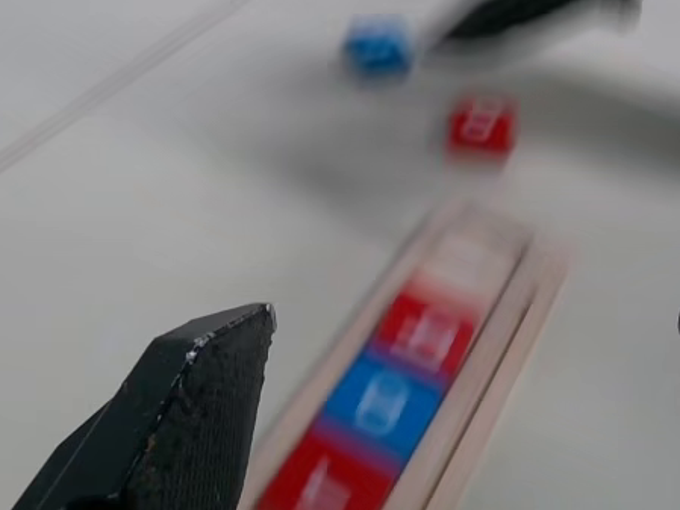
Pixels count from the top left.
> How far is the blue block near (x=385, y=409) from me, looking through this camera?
193 mm
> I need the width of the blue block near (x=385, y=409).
31 mm
